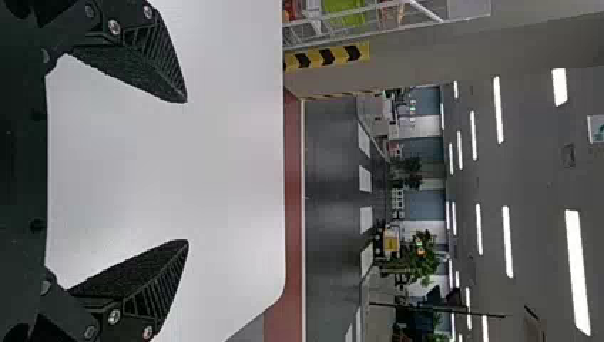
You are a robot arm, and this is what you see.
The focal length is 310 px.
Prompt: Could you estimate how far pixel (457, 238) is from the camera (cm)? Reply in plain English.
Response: Pixel (457, 238) appears at a camera distance of 962.2 centimeters.

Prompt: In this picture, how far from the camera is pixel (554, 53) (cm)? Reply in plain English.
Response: The z-distance from the camera to pixel (554, 53) is 217.1 centimeters.

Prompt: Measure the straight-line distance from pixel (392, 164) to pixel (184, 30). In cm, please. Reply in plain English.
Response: The distance separating pixel (392, 164) and pixel (184, 30) is roughly 1108.2 centimeters.

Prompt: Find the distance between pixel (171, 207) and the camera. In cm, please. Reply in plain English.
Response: The estimated depth of pixel (171, 207) from the camera is 32.2 centimeters.

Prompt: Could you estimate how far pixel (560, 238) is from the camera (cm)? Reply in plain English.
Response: The camera sees pixel (560, 238) at a depth of 363.2 centimeters.

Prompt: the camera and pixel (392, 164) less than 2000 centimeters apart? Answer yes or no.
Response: Yes.

